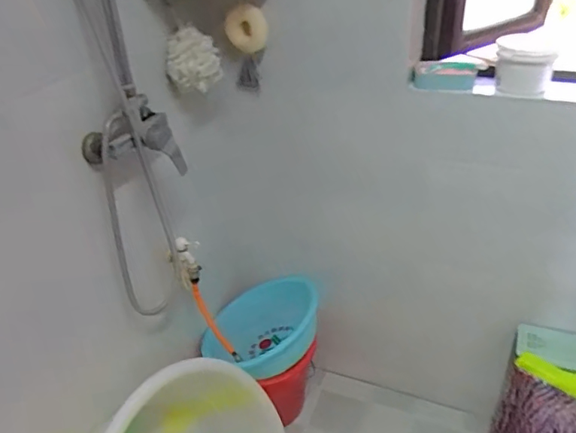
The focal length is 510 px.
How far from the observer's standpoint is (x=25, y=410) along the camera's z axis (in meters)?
1.03

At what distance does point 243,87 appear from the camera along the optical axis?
4.255 feet

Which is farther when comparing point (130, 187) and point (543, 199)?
point (543, 199)

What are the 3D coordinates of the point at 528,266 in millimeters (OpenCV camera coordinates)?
(717, 150, 1537)

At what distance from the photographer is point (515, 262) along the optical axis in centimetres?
155.0

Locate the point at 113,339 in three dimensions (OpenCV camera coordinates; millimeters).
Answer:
(-396, 280, 1167)

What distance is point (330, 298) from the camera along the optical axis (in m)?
1.81

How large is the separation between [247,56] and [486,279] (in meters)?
1.00

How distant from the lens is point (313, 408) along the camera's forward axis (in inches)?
66.27

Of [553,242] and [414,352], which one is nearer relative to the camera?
[553,242]

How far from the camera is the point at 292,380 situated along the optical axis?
1.44 m

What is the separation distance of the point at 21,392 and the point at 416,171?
1.11 metres

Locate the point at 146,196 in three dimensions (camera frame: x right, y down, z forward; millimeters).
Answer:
(-305, -44, 1109)

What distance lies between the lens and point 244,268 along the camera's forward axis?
5.910 ft

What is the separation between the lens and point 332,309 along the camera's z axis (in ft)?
5.95

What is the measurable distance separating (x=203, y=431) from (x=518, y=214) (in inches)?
41.40

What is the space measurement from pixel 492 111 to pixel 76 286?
3.333 feet

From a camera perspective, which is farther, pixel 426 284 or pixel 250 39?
pixel 426 284

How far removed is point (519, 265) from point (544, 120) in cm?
52.0

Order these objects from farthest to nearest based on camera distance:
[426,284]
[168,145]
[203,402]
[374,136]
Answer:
[426,284] > [374,136] > [203,402] > [168,145]

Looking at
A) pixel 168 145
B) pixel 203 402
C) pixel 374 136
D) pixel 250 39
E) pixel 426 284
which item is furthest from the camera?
pixel 426 284

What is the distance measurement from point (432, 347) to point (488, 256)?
1.215 feet

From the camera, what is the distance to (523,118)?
120.5 centimetres
